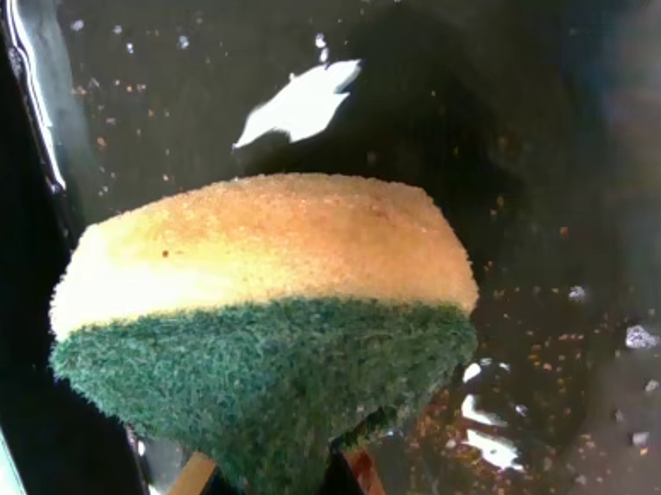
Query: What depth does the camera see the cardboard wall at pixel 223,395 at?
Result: I don't see a cardboard wall.
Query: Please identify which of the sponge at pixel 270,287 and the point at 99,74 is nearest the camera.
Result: the sponge at pixel 270,287
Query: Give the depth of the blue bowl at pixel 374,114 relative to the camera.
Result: The camera can't see the blue bowl from here.
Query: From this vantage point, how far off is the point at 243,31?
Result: approximately 11.8 centimetres
